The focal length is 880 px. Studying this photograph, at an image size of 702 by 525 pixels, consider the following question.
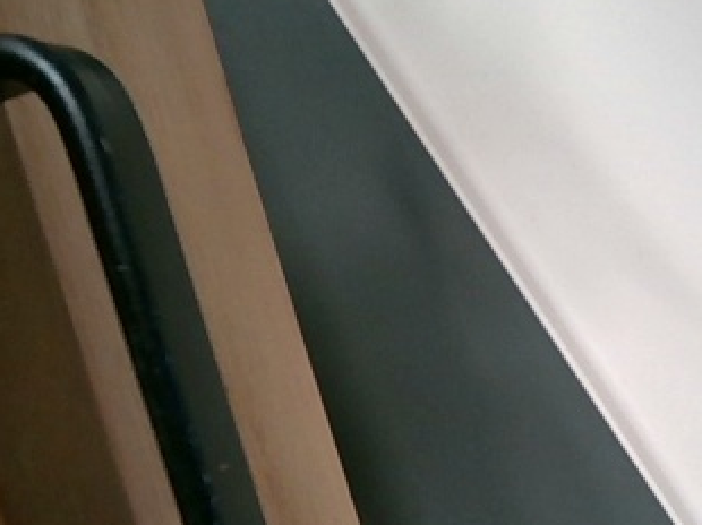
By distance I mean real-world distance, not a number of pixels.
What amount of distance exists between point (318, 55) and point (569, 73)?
0.116 meters

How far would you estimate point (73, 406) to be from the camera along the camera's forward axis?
6.46 inches

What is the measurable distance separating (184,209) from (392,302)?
189 mm

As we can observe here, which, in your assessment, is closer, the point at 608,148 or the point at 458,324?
the point at 608,148

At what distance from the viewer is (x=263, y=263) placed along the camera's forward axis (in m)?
0.258

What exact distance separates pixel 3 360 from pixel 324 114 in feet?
0.897

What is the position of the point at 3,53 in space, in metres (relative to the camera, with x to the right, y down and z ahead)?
(-0.054, -0.033, 0.147)

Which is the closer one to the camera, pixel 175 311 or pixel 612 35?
pixel 175 311

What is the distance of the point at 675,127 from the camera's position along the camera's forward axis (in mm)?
345

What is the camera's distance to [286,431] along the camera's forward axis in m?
0.235

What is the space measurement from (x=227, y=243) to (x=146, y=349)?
4.19 inches

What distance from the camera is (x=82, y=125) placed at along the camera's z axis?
0.465 ft

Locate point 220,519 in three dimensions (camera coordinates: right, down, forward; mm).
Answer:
(-19, 39, 135)

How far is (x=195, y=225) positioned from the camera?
230mm

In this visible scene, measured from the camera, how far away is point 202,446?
0.449ft

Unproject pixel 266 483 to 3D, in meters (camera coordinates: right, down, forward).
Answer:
(-0.020, 0.055, 0.218)

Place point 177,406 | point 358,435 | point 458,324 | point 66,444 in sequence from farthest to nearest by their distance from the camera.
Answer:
point 358,435 → point 458,324 → point 66,444 → point 177,406

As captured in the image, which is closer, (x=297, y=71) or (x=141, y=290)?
(x=141, y=290)

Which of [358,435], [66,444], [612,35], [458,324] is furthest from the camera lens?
[358,435]

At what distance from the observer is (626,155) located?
0.355 metres

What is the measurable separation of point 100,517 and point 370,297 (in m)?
0.256

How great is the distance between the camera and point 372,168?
402 mm

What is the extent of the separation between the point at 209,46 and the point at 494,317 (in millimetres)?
179
